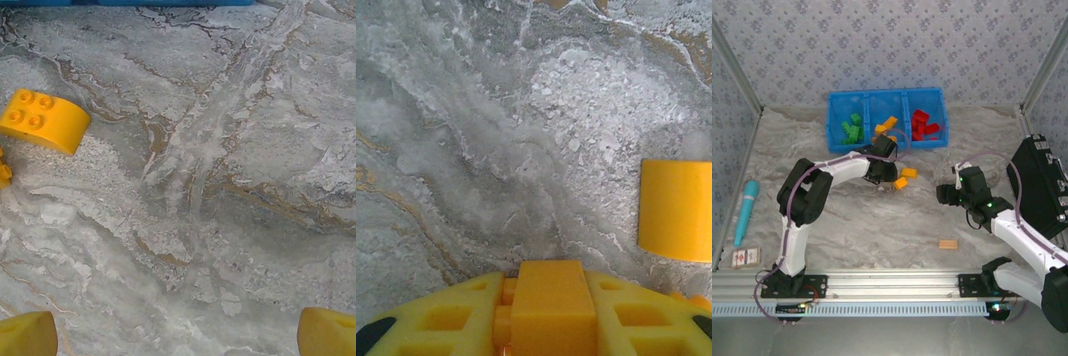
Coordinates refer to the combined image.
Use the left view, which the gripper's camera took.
**What's the biggest dimension of the curved orange-yellow brick located at (43, 121)?**
~5.8 cm.

**Judging by the image, how wide do you think the curved orange-yellow brick located at (43, 121) is?**
~3.5 cm.

**What's the camera's distance to the curved orange-yellow brick located at (43, 121)?**
~22.1 cm.

